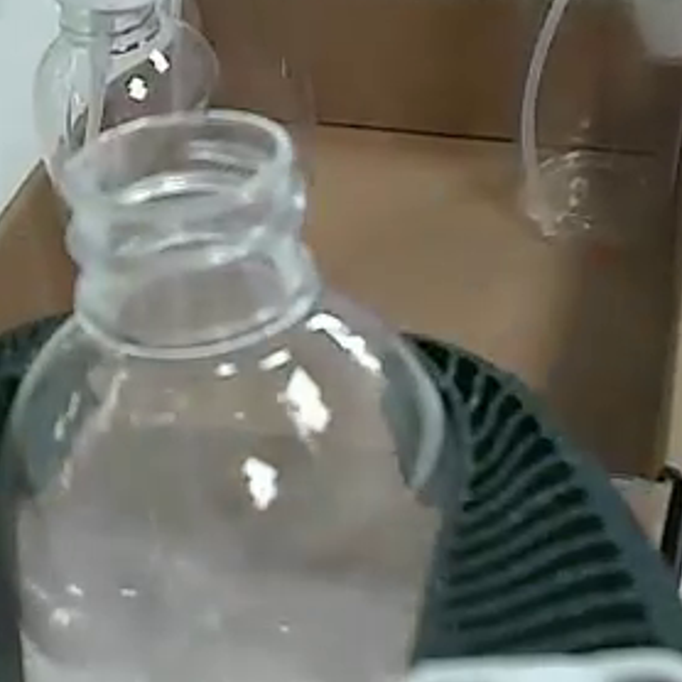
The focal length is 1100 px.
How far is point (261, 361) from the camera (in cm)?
10.9
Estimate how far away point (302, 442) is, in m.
0.109
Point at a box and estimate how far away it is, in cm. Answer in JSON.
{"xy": [415, 229], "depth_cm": 34.1}
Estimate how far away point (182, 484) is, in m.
0.109
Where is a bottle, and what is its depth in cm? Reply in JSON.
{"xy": [224, 435], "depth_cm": 10.9}
